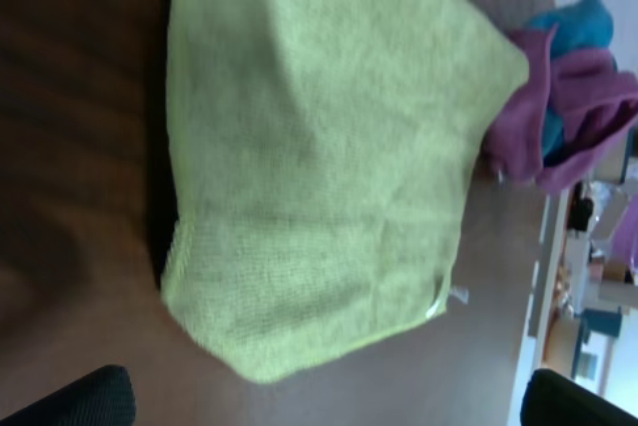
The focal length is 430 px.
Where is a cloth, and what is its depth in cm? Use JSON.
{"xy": [592, 94], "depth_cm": 38.1}
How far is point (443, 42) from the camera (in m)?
0.241
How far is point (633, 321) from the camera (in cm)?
305.0
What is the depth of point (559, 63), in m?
0.389
